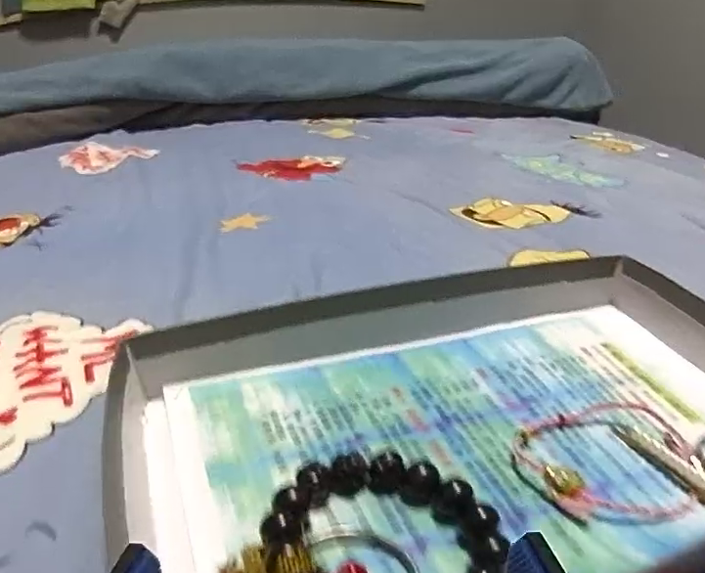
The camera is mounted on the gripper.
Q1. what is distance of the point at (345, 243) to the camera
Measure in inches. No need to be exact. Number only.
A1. 19

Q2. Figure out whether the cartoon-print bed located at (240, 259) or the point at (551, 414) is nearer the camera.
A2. point at (551, 414)

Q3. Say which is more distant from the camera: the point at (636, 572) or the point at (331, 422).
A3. point at (331, 422)

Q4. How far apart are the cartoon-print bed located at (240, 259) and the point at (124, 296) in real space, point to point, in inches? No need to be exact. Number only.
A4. 4

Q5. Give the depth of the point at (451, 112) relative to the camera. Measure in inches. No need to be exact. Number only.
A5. 45

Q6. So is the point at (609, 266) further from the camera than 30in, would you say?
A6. No.

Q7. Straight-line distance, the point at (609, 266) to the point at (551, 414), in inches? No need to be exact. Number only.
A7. 5

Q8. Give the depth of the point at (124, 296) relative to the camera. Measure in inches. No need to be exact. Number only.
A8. 15

